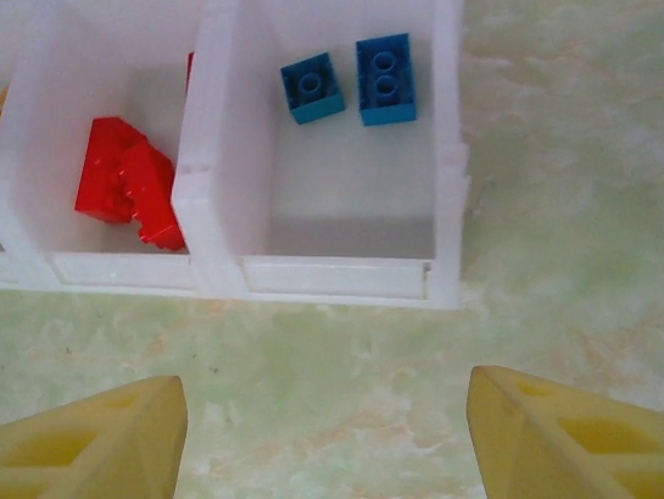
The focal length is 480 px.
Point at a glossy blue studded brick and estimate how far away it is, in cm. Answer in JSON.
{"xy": [314, 96], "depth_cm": 28.6}
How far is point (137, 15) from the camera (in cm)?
29.5
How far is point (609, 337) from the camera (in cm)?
22.8
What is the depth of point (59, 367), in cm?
30.4
